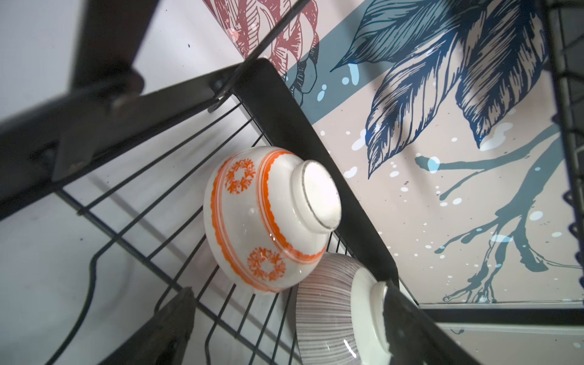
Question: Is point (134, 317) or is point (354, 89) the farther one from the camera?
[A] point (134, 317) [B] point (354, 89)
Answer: B

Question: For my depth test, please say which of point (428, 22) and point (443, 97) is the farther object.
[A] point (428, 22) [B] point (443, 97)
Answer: B

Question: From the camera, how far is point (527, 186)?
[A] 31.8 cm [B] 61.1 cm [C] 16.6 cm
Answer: A

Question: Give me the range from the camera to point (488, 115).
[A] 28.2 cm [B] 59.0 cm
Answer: A

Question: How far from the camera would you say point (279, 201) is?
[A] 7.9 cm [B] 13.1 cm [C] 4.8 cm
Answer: B

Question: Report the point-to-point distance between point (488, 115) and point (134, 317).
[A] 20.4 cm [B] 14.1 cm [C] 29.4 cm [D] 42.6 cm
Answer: D

